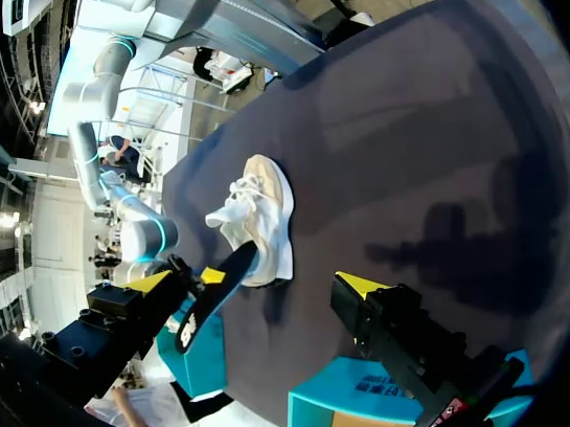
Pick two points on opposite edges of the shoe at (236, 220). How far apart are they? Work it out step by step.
Physical size ≈ 16.8 cm
Opposite edges: (205, 220), (289, 220)
Size in pixels = 289 - 205 = 84 px
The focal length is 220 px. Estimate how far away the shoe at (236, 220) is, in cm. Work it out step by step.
Depth = focal length × physical size / size in pixels = 220 × 16.8 / 84 = 44.0 cm
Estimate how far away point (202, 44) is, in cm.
73.4
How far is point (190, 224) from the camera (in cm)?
84.9
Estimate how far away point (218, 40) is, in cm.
69.6
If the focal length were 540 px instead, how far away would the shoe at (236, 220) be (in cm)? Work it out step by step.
Depth = focal length × physical size / size in pixels = 540 × 16.8 / 84 = 108.0 cm
